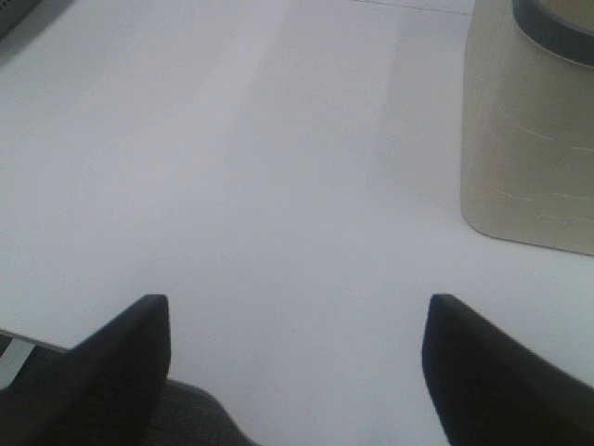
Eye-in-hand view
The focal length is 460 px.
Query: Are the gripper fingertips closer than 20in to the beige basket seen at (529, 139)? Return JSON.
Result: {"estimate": true}
